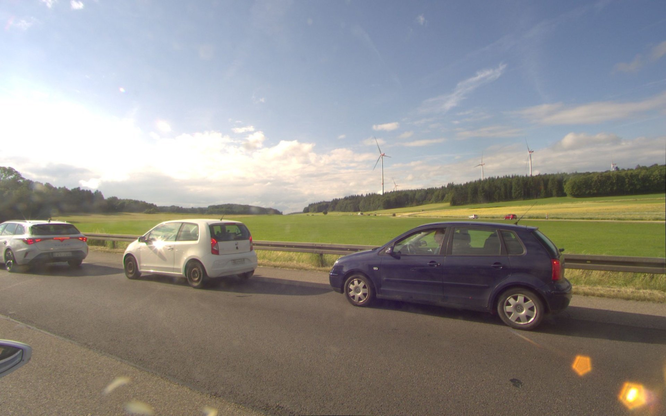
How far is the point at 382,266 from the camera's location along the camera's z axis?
5.61 m

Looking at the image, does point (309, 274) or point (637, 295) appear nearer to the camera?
point (637, 295)

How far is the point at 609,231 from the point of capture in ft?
163

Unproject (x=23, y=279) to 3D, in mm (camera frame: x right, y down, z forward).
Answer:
(-7501, 1517, 8251)

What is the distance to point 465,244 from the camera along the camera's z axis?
6.15m

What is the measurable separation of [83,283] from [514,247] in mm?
9014

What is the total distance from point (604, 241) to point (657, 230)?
21.3 meters

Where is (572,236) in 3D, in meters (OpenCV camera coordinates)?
(29.55, 2.61, 42.14)

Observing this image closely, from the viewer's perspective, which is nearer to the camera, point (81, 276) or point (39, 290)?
point (39, 290)

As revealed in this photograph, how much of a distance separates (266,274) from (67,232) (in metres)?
6.34

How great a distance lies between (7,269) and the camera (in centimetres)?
975

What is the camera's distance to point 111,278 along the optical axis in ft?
28.0

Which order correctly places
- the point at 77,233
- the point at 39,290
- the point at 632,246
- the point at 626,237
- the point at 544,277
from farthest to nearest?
the point at 626,237
the point at 632,246
the point at 77,233
the point at 39,290
the point at 544,277

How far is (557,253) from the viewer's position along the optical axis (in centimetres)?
444

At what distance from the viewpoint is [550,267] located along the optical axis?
4461 millimetres

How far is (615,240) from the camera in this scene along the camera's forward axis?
117 ft

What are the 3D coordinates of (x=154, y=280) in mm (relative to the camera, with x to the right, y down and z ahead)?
(-4334, 1533, 8237)

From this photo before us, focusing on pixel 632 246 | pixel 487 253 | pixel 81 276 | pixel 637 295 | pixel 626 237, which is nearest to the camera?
pixel 487 253

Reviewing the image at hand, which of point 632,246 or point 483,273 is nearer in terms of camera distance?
point 483,273

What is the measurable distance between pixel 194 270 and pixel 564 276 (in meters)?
6.74

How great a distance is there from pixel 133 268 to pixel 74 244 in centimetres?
329

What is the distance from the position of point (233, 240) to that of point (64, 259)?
617 centimetres

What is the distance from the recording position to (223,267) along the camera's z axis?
7.42m
